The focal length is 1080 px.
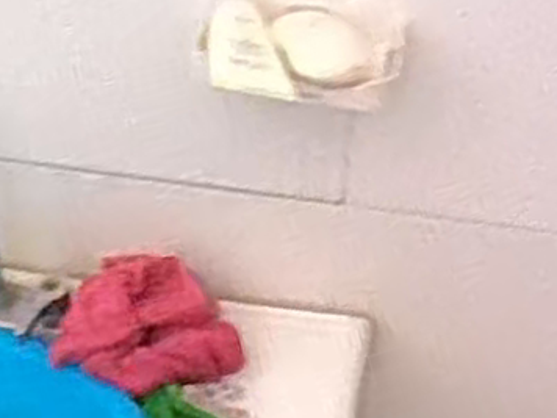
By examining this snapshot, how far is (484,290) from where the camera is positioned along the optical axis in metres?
1.45

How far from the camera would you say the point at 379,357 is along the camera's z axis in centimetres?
148.5

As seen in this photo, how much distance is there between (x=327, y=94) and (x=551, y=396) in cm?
92.6

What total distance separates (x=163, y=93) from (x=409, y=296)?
0.72m

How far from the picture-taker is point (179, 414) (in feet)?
2.59

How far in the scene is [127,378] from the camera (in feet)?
2.64

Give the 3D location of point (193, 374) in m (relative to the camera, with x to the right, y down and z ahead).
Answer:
(-0.064, 0.124, 0.816)

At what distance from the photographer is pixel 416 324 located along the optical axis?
4.867 ft

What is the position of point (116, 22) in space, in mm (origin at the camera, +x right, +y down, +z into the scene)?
(-121, -140, 803)

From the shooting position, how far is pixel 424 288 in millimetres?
1461

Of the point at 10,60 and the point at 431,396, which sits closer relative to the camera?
the point at 10,60

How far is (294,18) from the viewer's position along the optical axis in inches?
27.92

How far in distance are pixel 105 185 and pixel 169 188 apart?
0.169 ft

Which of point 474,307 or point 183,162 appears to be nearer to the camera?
point 183,162

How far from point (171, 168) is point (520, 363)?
0.77 metres

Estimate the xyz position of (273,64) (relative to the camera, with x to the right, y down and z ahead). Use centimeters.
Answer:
(-0.3, -8.9, 66.5)

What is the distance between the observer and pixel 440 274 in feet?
4.78

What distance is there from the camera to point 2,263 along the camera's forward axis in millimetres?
875

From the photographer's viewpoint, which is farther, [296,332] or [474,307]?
[474,307]

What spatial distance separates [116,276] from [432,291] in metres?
0.72

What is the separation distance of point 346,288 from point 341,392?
621mm
